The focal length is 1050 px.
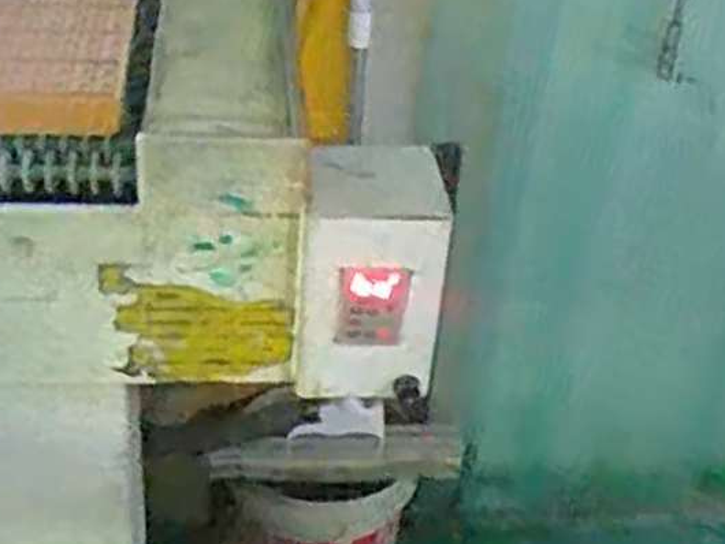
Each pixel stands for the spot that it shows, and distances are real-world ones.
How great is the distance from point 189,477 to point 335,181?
79.5 cm

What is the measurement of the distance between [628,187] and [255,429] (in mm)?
736

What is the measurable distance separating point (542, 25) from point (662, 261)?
17.75 inches

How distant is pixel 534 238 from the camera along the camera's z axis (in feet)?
6.238

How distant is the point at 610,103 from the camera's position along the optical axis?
1.676 meters

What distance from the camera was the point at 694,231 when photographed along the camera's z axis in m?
1.746

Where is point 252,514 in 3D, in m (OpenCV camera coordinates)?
(-0.166, 0.366, 1.589)

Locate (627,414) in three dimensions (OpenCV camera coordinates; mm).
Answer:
(476, 257, 1888)

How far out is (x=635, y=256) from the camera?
5.929 feet

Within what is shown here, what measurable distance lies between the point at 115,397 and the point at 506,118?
1.022 m

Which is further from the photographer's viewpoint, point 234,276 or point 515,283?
point 515,283

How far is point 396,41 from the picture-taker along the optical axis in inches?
65.34

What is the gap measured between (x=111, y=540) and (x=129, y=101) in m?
0.472

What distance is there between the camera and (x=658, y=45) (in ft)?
4.986

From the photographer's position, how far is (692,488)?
1854 mm

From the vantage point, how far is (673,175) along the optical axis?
1.675 metres

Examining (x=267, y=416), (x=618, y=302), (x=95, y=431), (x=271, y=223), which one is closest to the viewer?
(x=271, y=223)

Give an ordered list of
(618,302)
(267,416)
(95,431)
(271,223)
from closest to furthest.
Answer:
(271,223)
(95,431)
(267,416)
(618,302)

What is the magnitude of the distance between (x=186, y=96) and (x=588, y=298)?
1037 mm

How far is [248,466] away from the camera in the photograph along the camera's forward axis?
1.552 meters

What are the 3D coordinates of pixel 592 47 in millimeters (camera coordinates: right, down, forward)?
(357, -348, 1628)

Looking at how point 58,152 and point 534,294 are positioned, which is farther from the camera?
point 534,294

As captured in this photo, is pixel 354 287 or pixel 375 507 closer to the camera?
pixel 354 287
